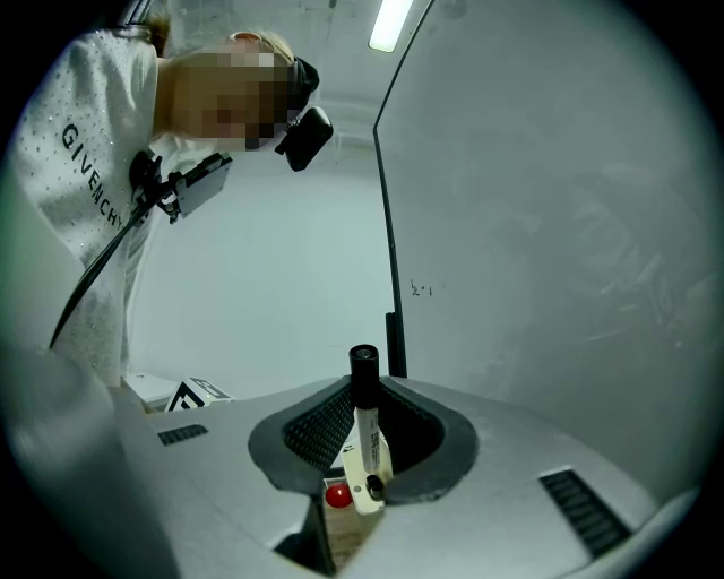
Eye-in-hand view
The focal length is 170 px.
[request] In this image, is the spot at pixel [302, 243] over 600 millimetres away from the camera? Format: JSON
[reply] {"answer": true}
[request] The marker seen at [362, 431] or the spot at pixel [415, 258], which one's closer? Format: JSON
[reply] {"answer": "marker seen at [362, 431]"}
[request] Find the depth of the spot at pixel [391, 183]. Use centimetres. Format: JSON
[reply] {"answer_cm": 30.8}
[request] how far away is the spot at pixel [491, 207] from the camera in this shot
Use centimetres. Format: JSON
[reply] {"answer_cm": 11.7}
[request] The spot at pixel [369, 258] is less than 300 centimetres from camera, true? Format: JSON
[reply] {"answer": true}
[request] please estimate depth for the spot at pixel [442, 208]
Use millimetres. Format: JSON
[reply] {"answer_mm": 176}
